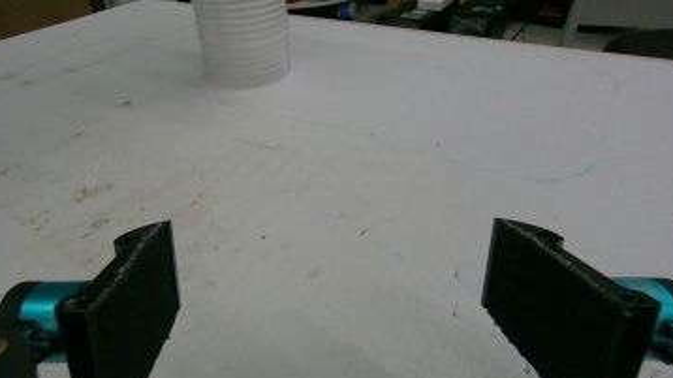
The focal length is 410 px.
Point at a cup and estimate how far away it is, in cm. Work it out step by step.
Position in the image: (241, 42)
Edge pixels: (200, 44), (288, 44)
Size in pixels = 288 - 200 = 88 px
Actual size ≈ 6.7 cm
Depth = focal length × actual size / size in pixels = 410 × 6.7 / 88 = 31.2 cm
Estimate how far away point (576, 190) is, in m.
0.192
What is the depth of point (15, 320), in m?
0.070
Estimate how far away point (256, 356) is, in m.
0.138
